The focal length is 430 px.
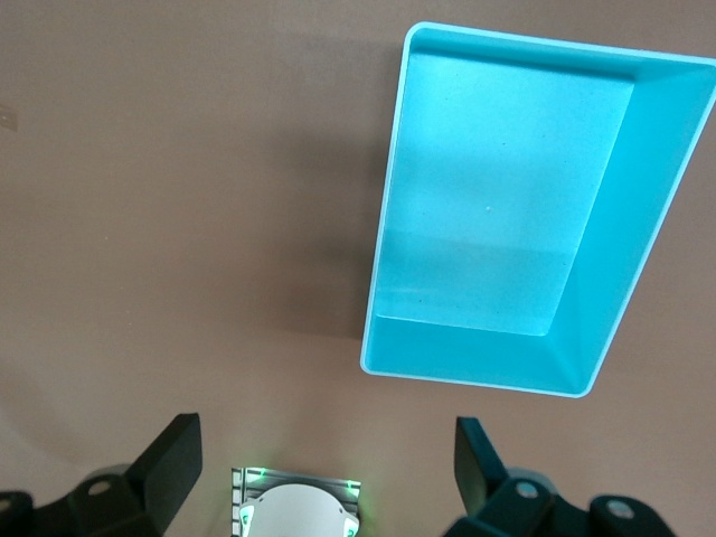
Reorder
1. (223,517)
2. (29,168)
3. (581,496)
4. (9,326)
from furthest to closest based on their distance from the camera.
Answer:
(223,517) > (581,496) > (9,326) > (29,168)

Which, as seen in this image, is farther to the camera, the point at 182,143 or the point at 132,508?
the point at 182,143

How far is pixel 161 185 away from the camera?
0.480 meters

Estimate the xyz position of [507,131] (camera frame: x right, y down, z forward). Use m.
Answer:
(0.151, -0.143, 0.443)

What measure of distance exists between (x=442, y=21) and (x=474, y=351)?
13.65 inches

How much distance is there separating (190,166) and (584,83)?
1.358 feet

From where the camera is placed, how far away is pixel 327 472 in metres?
0.652

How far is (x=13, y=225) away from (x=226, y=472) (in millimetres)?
444

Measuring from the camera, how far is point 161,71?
16.98 inches

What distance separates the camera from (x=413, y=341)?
505mm

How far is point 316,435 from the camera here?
2.040ft

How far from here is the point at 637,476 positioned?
24.91 inches

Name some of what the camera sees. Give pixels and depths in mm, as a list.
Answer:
- box (613, 252): 430 mm

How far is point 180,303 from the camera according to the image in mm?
540

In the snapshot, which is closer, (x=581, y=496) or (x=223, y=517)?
(x=581, y=496)

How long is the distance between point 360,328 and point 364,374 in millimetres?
71

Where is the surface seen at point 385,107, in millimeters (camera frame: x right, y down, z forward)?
(25, -165, 438)

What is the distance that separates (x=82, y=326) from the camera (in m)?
0.560
